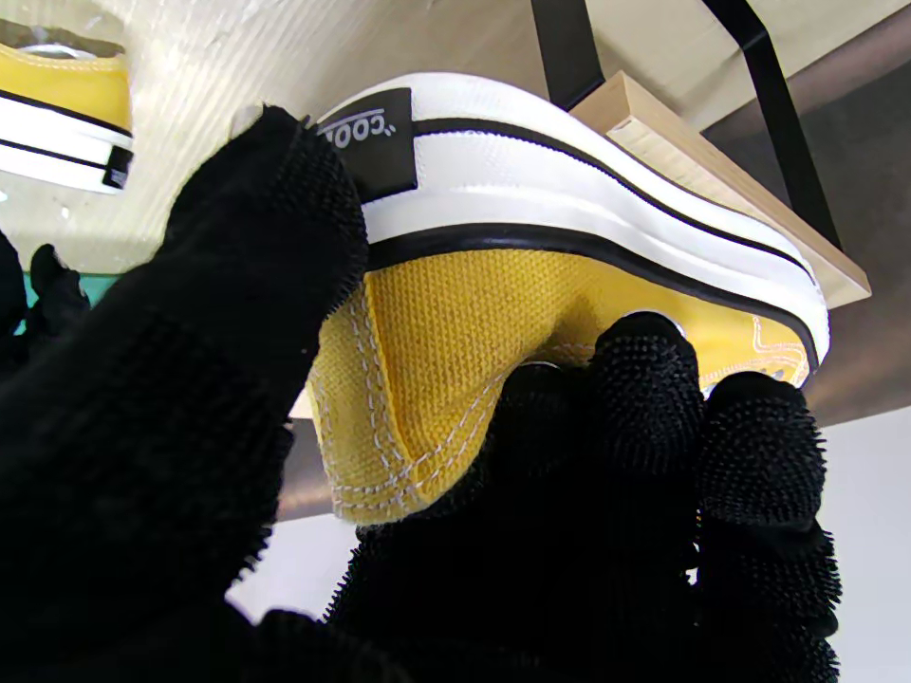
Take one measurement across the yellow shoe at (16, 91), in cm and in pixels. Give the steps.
True size ≈ 5.4 cm
Endpoints: (0, 169), (26, 49)
Apparent size = √((26 − 0)² + (169 − 49)²) = 123 px
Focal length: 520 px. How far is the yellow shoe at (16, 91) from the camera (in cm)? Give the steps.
Depth = focal length × true size ÷ apparent size = 520 × 5.4 ÷ 123 = 22.8 cm
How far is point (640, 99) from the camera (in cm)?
11.6
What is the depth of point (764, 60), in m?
0.289
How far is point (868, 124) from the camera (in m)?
0.272
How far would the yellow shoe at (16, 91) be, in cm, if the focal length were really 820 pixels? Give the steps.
Depth = focal length × true size ÷ apparent size = 820 × 5.4 ÷ 123 = 36.0 cm
